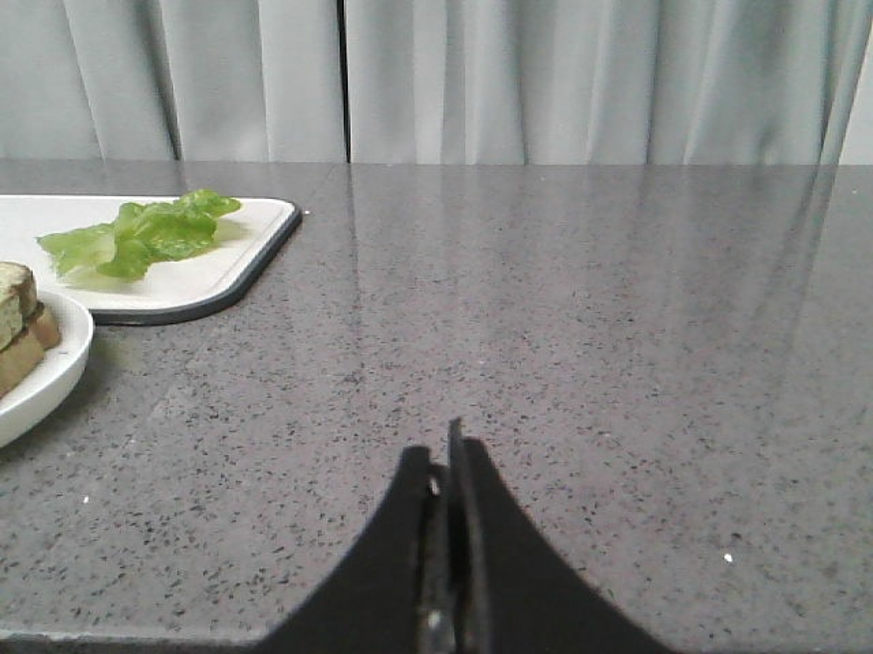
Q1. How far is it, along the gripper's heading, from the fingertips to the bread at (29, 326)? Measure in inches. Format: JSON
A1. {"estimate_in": 8.1}

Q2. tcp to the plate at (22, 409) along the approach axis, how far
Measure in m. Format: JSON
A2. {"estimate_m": 0.137}

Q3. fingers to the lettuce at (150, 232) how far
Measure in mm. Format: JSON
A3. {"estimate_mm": 407}

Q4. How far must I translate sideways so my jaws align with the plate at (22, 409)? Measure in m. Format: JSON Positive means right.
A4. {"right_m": -0.165}

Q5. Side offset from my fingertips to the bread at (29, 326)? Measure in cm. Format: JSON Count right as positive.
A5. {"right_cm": -20.0}

